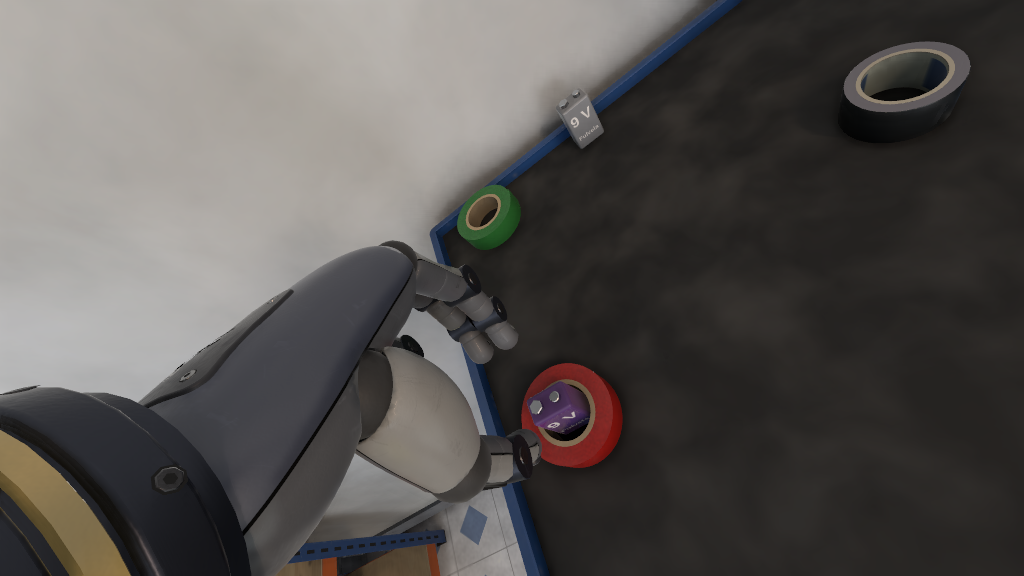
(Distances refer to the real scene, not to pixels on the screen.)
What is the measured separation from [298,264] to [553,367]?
0.317 metres

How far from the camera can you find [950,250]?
7.44 inches

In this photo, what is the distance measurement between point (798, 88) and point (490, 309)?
0.893ft

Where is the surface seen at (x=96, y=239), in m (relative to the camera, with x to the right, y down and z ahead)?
(-0.362, -0.042, 0.331)

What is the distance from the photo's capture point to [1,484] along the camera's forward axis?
4.3 centimetres

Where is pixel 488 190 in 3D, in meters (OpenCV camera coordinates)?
(-0.023, -0.096, 0.373)

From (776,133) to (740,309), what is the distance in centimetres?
13.2

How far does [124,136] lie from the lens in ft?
0.932

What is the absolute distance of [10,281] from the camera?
33.3 centimetres

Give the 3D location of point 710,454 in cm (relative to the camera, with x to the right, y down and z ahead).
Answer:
(10.8, 9.0, 20.6)

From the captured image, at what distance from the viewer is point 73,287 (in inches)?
13.98

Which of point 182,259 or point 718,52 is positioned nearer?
point 718,52

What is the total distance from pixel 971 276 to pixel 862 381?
7.0 centimetres

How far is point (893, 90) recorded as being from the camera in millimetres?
234

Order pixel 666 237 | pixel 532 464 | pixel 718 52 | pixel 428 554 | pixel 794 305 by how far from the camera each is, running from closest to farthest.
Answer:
pixel 532 464 → pixel 794 305 → pixel 666 237 → pixel 718 52 → pixel 428 554

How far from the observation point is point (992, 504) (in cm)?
15.1

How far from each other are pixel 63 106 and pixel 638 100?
433 mm

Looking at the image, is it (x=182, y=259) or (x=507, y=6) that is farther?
(x=182, y=259)

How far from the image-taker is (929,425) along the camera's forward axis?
168 mm

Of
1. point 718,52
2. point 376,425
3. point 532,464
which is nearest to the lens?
point 376,425

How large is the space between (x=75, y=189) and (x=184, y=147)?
0.090 metres

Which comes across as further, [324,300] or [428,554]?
[428,554]

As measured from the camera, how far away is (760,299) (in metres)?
0.225
